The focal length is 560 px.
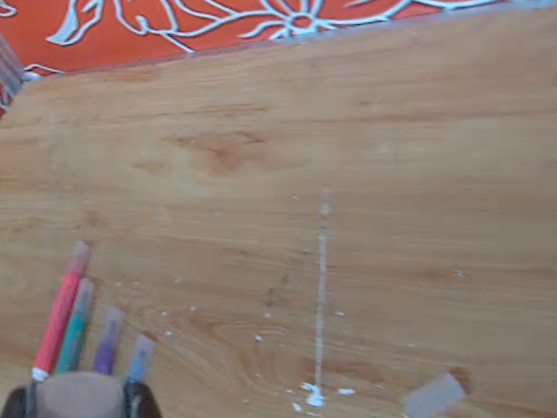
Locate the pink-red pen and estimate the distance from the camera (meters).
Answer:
(61, 314), 0.538 meters

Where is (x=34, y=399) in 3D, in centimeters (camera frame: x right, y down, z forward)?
(-3.9, 2.9, 9.0)

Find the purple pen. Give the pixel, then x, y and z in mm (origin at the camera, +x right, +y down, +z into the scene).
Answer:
(108, 341), at (-151, 113, 509)

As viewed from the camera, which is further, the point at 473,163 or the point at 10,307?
the point at 10,307

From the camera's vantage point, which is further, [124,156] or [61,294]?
[124,156]

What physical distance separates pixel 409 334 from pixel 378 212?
9.7 centimetres

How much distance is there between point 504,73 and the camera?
0.558m

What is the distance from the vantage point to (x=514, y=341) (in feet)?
1.429

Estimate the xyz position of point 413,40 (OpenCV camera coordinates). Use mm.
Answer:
(126, -160, 616)

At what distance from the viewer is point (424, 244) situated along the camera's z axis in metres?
0.488

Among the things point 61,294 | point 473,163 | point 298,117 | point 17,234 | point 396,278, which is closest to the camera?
point 396,278

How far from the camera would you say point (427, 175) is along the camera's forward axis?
1.707 feet

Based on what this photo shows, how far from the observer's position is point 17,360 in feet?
1.758

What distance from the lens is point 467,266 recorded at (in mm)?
471

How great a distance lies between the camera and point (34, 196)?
0.674 m

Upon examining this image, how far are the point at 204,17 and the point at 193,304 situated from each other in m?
0.368

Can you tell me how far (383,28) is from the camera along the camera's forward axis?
2.103 ft

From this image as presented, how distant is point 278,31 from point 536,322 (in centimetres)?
40.6
